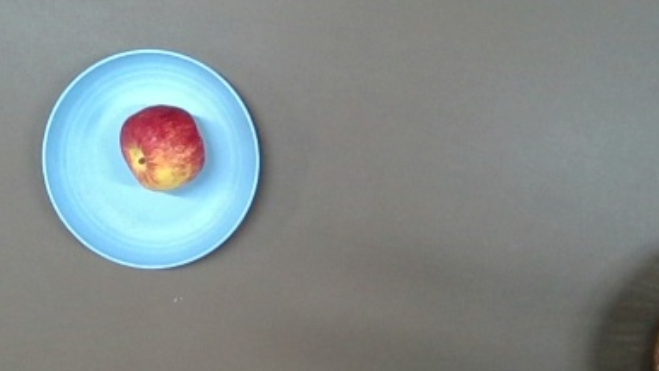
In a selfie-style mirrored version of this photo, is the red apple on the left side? no
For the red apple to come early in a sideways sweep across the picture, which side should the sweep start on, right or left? left
